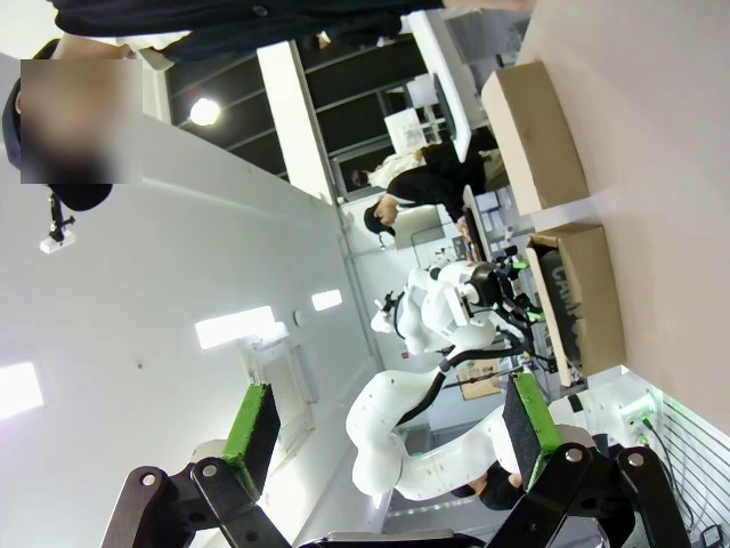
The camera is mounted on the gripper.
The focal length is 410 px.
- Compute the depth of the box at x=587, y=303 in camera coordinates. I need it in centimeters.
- roughly 60 centimetres
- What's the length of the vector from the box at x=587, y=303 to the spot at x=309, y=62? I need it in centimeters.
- roughly 729 centimetres
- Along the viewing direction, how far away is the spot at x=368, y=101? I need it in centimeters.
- roughly 660 centimetres
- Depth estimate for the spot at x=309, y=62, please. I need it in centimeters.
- roughly 662 centimetres
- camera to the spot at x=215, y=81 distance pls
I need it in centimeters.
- roughly 606 centimetres
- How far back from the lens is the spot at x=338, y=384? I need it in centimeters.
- roughly 430 centimetres
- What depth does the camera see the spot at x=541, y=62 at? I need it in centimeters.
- roughly 59 centimetres
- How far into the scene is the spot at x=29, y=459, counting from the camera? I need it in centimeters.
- roughly 109 centimetres
